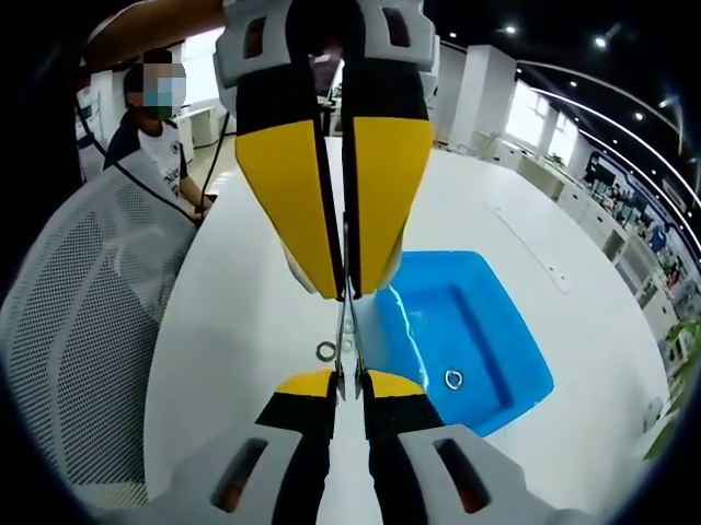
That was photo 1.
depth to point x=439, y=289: 246 mm
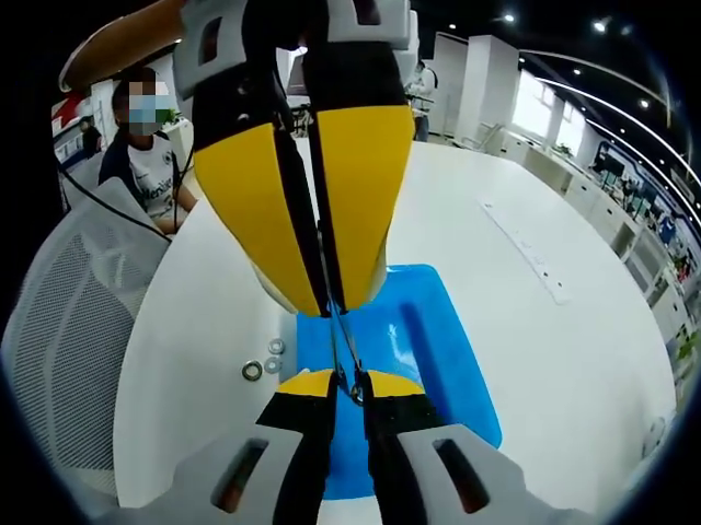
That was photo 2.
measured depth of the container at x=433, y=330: 190 mm
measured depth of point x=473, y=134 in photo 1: 2979 mm
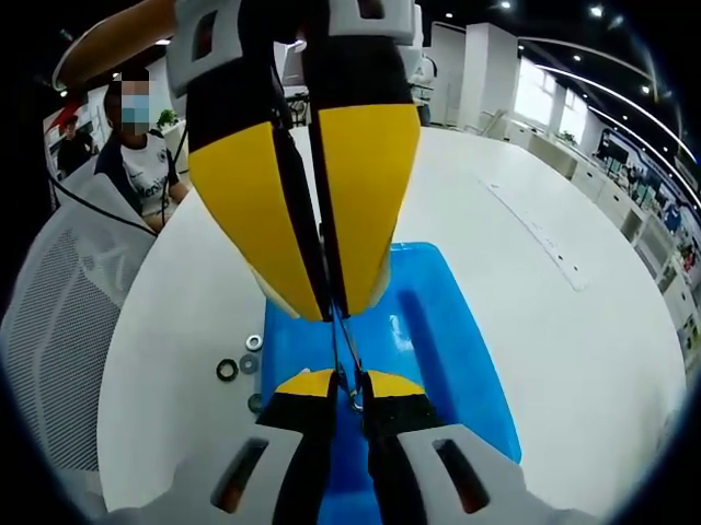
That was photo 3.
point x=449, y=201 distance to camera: 319 mm
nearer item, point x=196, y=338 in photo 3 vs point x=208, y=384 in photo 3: point x=208, y=384 in photo 3
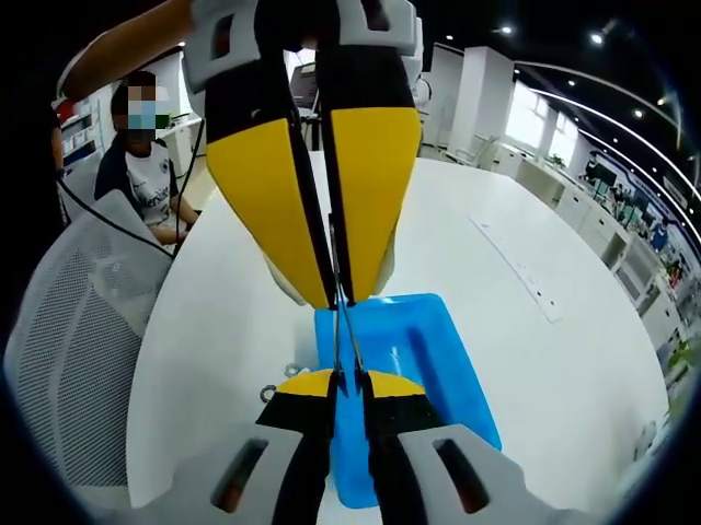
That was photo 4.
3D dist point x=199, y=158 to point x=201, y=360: 4405 mm
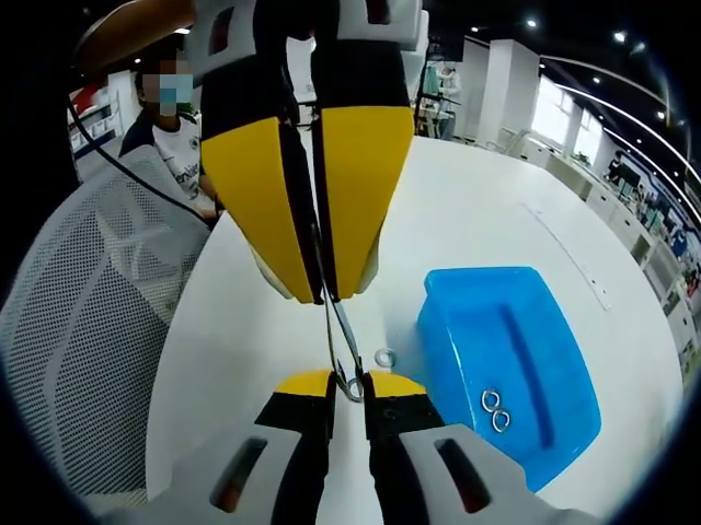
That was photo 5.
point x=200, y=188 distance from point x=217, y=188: 888 mm
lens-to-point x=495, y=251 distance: 264 mm
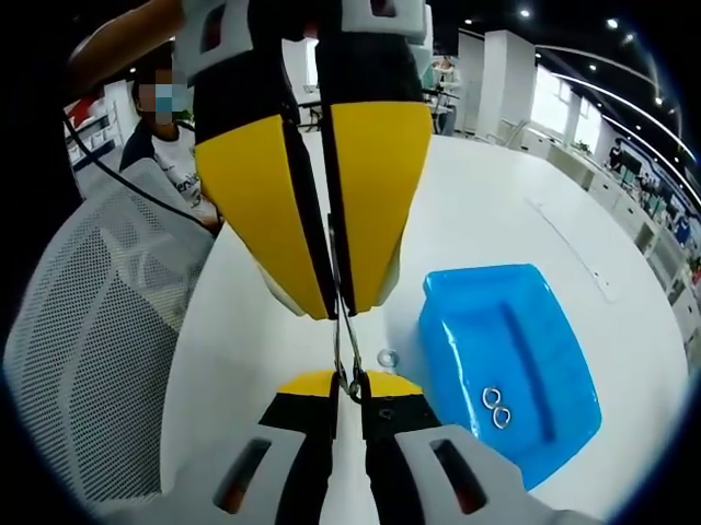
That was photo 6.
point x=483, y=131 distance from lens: 2943 mm
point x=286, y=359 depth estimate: 168 mm
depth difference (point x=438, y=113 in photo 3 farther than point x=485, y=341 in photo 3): 3245 mm
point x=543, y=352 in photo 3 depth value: 150 mm
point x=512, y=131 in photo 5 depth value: 2502 mm
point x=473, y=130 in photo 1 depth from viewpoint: 2942 mm
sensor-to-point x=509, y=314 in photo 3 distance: 183 mm
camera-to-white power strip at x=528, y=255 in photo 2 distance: 311 mm
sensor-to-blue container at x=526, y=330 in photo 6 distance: 168 mm
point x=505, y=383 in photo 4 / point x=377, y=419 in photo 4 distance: 222 mm
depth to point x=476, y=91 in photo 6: 2847 mm
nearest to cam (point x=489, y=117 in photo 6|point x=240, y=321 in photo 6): point x=240, y=321 in photo 6
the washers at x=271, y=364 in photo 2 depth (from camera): 180 mm
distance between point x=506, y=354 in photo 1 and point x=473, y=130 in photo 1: 4082 mm
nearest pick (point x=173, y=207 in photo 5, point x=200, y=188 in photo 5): point x=173, y=207 in photo 5
